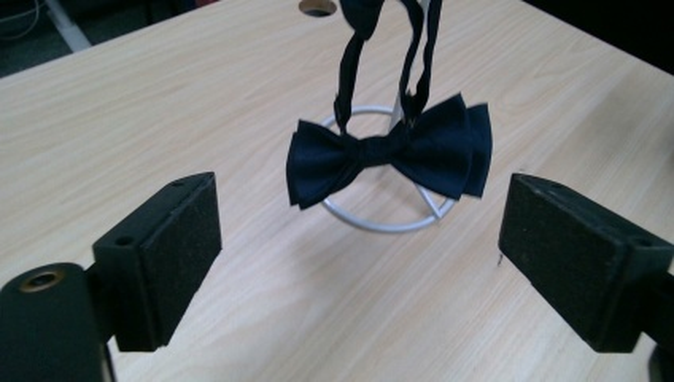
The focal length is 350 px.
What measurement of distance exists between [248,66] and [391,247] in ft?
0.819

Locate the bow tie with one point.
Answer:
[390,156]

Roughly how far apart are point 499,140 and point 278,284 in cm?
24.9

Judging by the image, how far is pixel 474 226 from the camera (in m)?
0.281

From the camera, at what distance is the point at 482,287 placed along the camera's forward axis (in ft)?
0.832

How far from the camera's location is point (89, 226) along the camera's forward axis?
258 millimetres

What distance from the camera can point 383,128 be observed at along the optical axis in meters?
0.335

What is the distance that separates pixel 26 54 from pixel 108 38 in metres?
0.312

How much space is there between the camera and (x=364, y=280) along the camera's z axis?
0.250 metres

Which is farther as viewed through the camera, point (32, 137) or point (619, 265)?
point (32, 137)

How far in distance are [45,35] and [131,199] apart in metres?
1.711

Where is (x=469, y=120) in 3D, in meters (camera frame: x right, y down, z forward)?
(0.067, -0.036, 0.174)

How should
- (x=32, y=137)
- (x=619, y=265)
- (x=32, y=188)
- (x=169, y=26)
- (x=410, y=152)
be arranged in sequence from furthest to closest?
(x=169, y=26) > (x=32, y=137) > (x=32, y=188) > (x=410, y=152) > (x=619, y=265)

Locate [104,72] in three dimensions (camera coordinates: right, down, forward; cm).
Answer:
(-24.0, -12.2, 35.2)

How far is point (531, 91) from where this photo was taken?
0.383 m

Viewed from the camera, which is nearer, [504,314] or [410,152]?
[410,152]

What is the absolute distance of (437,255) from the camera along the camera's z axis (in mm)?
265

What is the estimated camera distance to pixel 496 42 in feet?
1.419
